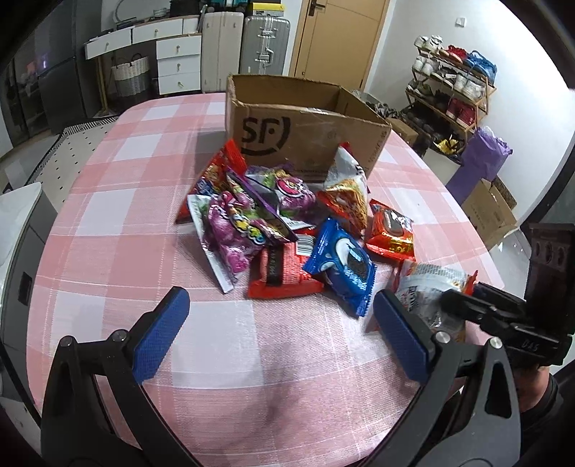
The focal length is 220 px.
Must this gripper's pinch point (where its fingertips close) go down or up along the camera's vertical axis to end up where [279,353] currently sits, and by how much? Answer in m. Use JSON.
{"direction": "down", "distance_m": 0.093}

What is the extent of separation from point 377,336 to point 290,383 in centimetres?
11.4

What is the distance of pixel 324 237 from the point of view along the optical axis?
0.244 meters

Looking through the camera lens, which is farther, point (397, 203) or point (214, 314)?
point (397, 203)

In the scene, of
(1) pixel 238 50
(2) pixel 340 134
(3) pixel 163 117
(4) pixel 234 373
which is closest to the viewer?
(4) pixel 234 373

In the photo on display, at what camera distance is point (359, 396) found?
17.2 centimetres

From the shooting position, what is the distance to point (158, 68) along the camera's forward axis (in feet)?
5.013

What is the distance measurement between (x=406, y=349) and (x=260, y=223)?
7.14 inches

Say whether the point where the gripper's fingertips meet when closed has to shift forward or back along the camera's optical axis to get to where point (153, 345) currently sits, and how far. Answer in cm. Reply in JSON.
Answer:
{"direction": "back", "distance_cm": 6.0}

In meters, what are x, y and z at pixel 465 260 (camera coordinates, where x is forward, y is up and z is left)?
(0.318, -0.066, -0.354)

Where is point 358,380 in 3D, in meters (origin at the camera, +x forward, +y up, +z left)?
(0.184, -0.164, -0.080)

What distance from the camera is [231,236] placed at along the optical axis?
21.8 centimetres

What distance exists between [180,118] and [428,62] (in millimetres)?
2326

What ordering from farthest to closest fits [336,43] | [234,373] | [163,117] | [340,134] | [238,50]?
[336,43], [238,50], [163,117], [340,134], [234,373]

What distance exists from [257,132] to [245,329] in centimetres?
24.0

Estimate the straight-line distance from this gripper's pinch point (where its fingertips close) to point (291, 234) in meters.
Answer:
0.103

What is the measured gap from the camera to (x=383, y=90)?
263.8 cm

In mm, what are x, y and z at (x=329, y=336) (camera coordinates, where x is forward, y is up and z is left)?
(215, -118, -50)

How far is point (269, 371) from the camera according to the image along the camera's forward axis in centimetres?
18.4

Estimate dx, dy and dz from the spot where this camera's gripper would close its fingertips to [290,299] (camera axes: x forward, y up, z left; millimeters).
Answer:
(107, -46, -8)

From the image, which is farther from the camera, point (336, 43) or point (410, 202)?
point (336, 43)

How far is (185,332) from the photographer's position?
0.194 meters

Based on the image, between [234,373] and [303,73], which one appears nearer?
[234,373]

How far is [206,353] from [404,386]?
0.739ft

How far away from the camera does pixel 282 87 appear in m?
0.394

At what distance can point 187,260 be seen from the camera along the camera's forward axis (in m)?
0.245

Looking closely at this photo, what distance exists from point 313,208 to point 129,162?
1.167ft
